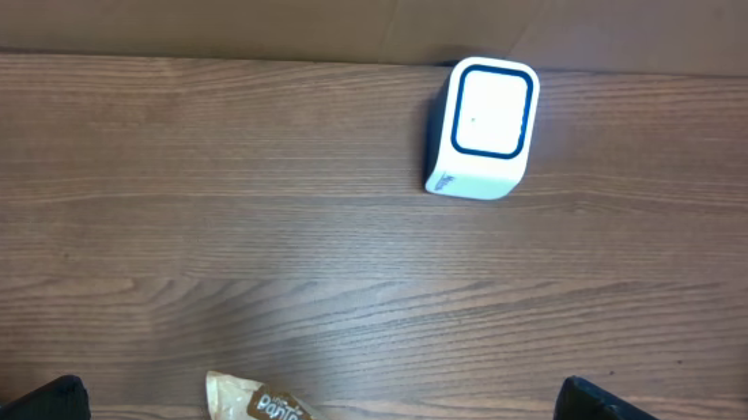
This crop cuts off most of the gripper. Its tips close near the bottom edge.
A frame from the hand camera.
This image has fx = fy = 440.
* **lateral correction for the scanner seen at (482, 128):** right
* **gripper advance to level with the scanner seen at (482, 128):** 0.364 metres
